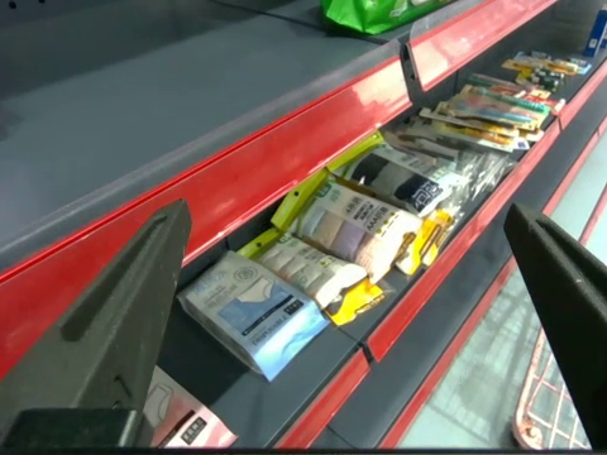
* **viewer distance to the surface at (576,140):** 1.643 m.
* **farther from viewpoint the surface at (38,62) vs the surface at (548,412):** The surface at (548,412).
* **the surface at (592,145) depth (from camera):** 1.715 m.
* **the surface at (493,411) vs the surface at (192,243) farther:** The surface at (493,411).
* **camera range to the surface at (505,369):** 1.105 m.
